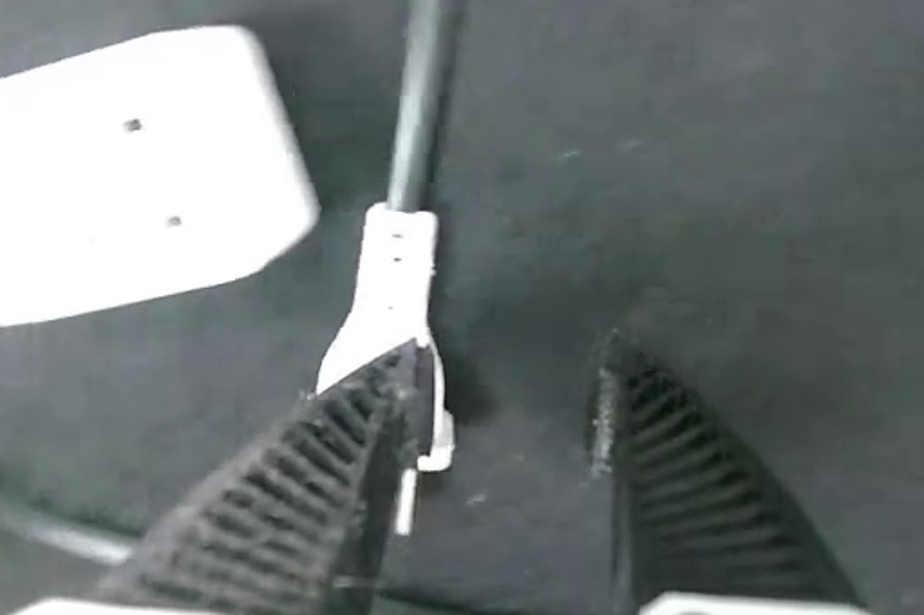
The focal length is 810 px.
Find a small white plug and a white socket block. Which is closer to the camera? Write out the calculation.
Small white plug: at (387, 306), depth ≈ 13.0 cm
White socket block: at (98, 179), depth ≈ 10.7 cm
Depths: 10.7 < 13.0
Answer: white socket block
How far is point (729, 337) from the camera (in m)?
0.132
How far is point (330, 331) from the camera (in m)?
0.133
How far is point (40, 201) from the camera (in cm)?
10.8
